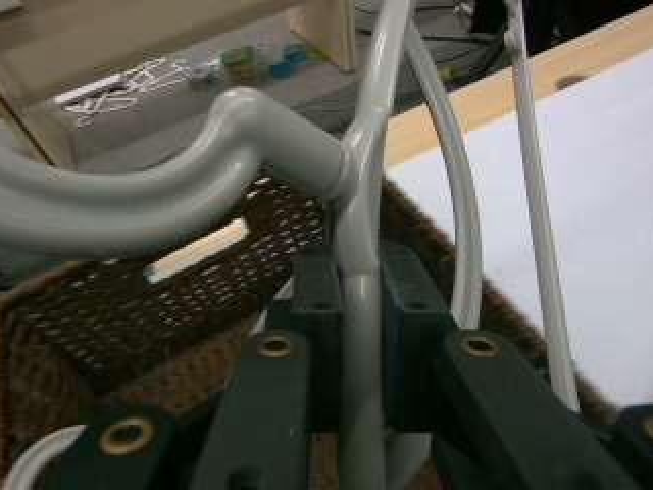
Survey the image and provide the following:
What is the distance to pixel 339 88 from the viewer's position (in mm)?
1745

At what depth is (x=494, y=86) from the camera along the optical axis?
0.566 m

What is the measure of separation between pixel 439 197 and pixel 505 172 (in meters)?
0.073

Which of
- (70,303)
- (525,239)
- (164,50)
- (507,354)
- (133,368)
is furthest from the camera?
(164,50)

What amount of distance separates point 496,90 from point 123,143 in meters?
1.562

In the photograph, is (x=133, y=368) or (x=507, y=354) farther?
(x=133, y=368)

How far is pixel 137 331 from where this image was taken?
0.340m

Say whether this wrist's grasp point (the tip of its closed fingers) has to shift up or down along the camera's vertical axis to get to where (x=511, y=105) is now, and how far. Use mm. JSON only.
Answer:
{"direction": "up", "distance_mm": 175}

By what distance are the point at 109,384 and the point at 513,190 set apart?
0.397 meters

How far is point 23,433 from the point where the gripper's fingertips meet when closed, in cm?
23.1

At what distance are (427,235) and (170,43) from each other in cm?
145.6

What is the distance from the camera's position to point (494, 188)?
17.07 inches

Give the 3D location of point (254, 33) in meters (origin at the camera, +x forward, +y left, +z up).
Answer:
(2.108, 0.350, 1.018)

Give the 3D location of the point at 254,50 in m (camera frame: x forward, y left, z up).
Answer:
(1.905, 0.316, 0.848)

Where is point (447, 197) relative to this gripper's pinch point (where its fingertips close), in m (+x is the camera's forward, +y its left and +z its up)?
(0.322, -0.111, 0.053)

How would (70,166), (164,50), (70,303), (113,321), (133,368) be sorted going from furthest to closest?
1. (70,166)
2. (164,50)
3. (133,368)
4. (113,321)
5. (70,303)

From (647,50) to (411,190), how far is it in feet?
1.202

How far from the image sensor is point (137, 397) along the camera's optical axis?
338mm

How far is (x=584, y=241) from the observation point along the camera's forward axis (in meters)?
0.383

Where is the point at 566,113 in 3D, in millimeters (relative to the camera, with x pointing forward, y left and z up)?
(490, -263, 144)

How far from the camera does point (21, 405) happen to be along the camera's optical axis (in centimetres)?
24.3

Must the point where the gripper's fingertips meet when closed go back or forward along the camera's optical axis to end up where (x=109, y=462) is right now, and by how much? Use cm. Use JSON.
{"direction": "back", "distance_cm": 6.1}

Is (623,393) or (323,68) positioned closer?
(623,393)

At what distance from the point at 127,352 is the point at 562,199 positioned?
0.405m

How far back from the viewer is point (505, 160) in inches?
18.00

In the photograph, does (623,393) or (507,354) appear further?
(623,393)

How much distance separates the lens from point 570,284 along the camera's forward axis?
1.177 ft
